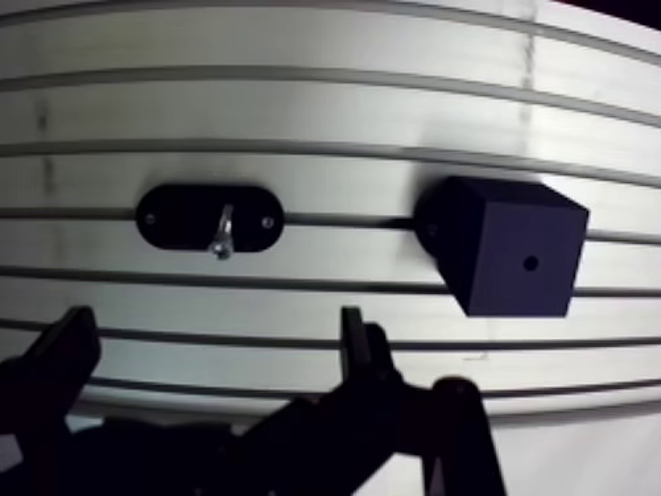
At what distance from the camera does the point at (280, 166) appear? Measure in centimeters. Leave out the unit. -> 34.1
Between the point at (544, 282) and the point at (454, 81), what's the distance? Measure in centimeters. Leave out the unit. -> 15.0
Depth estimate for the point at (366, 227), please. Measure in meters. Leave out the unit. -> 0.359
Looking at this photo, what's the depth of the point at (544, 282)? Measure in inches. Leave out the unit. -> 11.9
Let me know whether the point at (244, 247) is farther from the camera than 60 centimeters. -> no
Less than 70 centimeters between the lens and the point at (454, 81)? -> yes
